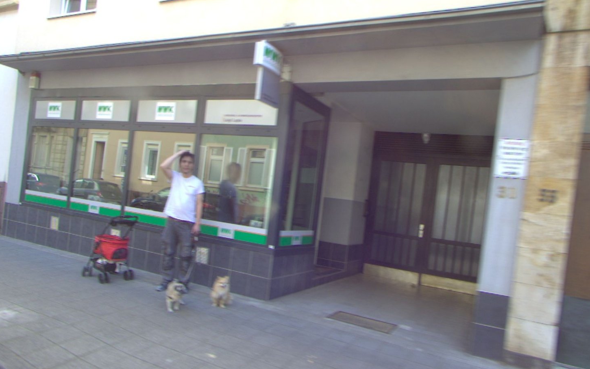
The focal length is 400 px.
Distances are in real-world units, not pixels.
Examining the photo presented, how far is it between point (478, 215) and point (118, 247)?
6.26 metres

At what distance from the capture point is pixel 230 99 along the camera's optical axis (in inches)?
231

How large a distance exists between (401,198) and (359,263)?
1.58m

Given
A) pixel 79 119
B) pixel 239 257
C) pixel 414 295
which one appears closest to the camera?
pixel 239 257

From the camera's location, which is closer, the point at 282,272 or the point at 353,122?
the point at 282,272

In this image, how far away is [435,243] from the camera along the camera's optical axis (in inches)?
311

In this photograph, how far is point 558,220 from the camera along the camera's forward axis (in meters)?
3.79

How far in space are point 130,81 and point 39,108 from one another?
8.35 ft

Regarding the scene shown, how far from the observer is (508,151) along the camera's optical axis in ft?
13.4

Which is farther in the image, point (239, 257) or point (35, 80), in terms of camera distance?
point (35, 80)

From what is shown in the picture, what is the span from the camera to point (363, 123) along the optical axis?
26.0 ft

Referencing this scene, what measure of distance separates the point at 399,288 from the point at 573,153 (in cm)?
452

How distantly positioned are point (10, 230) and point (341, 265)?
6.66 metres

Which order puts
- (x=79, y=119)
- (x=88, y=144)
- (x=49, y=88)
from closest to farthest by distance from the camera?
(x=79, y=119), (x=49, y=88), (x=88, y=144)

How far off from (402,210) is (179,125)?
4.63 m

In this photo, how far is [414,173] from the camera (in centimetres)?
813

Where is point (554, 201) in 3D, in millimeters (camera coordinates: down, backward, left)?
(157, -3787, -2514)

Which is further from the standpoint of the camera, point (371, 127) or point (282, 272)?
point (371, 127)

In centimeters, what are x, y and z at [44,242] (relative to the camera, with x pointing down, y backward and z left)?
(106, -769, 468)

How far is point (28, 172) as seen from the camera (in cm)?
817

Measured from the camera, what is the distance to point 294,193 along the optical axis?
7.05 metres

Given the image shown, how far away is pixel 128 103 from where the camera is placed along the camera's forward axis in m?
6.92

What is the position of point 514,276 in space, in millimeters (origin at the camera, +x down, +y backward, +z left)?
(900, -3924, -2234)
